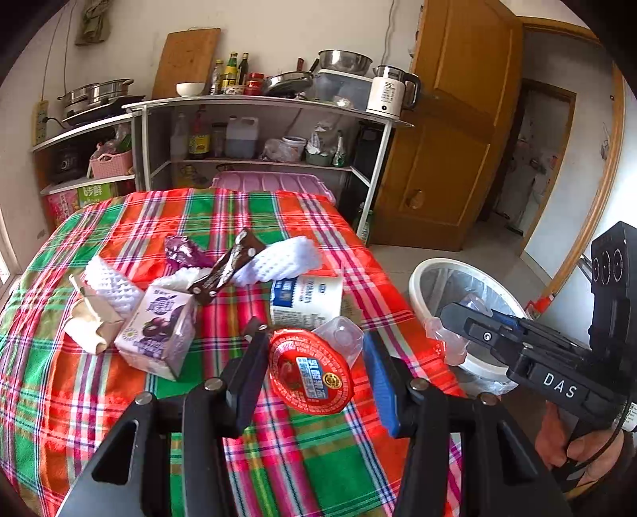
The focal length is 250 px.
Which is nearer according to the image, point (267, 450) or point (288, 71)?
point (267, 450)

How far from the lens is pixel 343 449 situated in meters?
0.147

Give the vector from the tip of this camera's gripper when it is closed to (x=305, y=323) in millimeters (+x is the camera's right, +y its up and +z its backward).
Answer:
(-8, -9, -81)

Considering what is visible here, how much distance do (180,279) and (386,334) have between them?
0.220m

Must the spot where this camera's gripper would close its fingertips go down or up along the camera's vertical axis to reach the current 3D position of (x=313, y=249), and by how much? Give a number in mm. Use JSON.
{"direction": "up", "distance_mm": 54}

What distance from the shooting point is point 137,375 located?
15.6cm

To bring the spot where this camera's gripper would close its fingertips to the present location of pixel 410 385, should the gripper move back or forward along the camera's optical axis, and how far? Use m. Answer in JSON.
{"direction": "back", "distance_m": 0.055}

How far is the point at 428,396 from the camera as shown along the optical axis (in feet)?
0.224

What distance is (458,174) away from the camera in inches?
46.34

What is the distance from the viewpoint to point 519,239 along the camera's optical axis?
2380 mm

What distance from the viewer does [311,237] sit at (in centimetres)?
36.6

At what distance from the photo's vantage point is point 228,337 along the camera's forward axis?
21.0 centimetres

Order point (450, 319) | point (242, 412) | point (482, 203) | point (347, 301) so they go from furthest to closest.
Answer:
point (482, 203), point (347, 301), point (450, 319), point (242, 412)

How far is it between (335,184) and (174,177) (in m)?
0.944

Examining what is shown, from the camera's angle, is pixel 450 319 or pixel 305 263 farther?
pixel 305 263

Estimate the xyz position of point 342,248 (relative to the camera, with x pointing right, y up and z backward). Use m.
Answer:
(0.041, 0.036, -0.355)

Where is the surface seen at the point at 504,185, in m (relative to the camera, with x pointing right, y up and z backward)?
(2.340, 1.087, -2.221)

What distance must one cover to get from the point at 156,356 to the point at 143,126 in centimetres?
97.0

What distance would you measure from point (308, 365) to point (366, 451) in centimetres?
11.5

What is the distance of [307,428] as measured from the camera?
158mm

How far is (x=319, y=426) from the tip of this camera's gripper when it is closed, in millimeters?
86

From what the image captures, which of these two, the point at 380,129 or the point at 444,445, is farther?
the point at 380,129

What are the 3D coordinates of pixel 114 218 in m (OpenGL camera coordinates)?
(-0.357, 0.098, -0.320)

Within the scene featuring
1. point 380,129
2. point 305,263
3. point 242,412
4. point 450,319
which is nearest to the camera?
point 242,412

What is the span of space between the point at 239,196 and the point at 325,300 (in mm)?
310

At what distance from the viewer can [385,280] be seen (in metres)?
0.310

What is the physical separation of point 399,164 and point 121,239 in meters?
1.210
